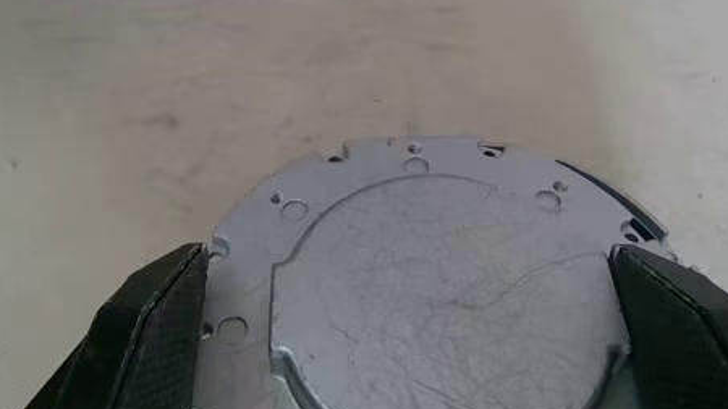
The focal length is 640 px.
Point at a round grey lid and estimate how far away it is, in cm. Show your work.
Pixel: (414, 392)
Opposite edges: (201, 349), (626, 349)
Size in the image = 626 − 201 = 425 px
Actual size ≈ 6.3 cm
Depth = focal length × actual size ÷ size in the image = 640 × 6.3 ÷ 425 = 9.5 cm
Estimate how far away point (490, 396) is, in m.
0.087
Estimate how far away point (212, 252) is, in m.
0.109
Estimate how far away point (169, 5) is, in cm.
23.1
